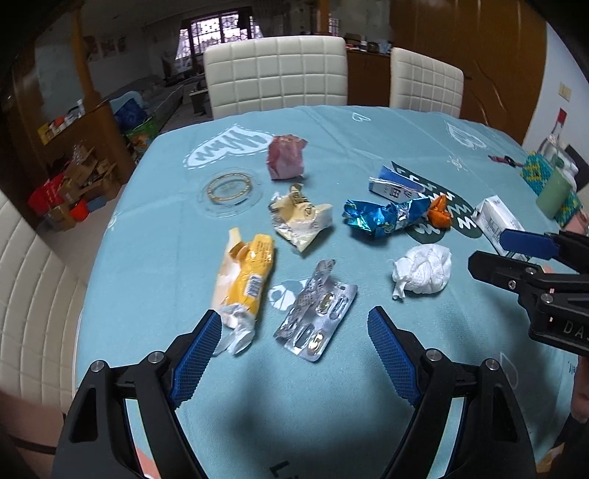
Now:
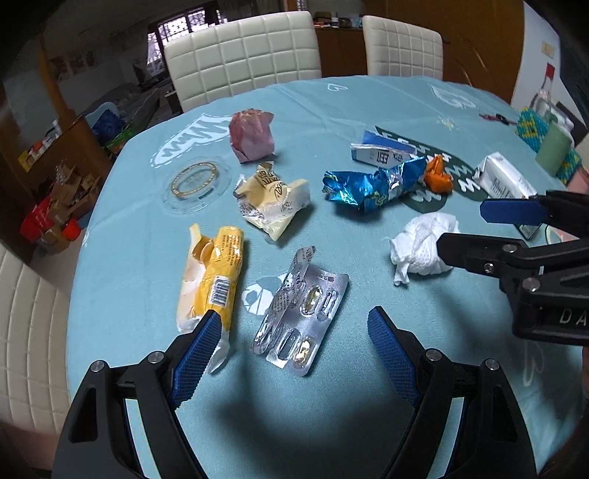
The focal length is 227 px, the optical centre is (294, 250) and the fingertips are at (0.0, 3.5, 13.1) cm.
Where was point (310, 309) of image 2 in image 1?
[324, 309]
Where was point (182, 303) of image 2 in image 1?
[217, 293]
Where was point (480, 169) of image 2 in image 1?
[478, 210]
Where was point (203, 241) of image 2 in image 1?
[241, 244]
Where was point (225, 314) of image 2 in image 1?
[255, 306]
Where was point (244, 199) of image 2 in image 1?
[276, 213]
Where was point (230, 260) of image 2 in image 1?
[263, 262]
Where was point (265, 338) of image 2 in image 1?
[291, 325]
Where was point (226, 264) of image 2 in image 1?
[260, 265]
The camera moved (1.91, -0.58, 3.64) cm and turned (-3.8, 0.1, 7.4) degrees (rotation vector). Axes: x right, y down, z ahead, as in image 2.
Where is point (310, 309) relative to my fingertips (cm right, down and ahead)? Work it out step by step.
Match in image 1: (324, 309)
Lens distortion: small
With the camera's turn undone = (324, 309) rotated by (3.8, -0.1, -7.4) degrees = (329, 289)
Parallax in y = 289 - 309 = -20 px
Pixels from centre = 289 - 250 = 39 px
Depth = (focal length · move down - pixels from centre · move ahead) / parallax = (227 · (-0.58) - 39 · 3.64) / (-20) = (-131.66 - 141.96) / (-20) = -273.62 / (-20) = 13.7 cm
Right of the camera = (x - centre x) · depth / focal length = (310 - 294) · 13.7 / 227 = 1.0 cm
Down from the camera = (y - centre y) · depth / focal length = (309 - 250) · 13.7 / 227 = 3.6 cm
Offset = (right, down, depth) - fingertips = (1.0, 3.6, 13.7) - (0.0, 3.5, 13.1) = (1.0, 0.1, 0.6) cm
Would the fingertips close on that exact spot? maybe
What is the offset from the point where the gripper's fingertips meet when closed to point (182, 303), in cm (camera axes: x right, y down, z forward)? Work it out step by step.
Match in image 1: (217, 293)
Lens distortion: too large to triangulate
Depth ≈ 13.9 cm
Right of the camera ≈ -7.7 cm
Down from the camera ≈ 3.7 cm
Offset = (right, down, depth) - fingertips = (-7.7, 3.7, 13.9) - (0.0, 3.5, 13.1) = (-7.7, 0.2, 0.8) cm
Would the fingertips close on that exact spot? no
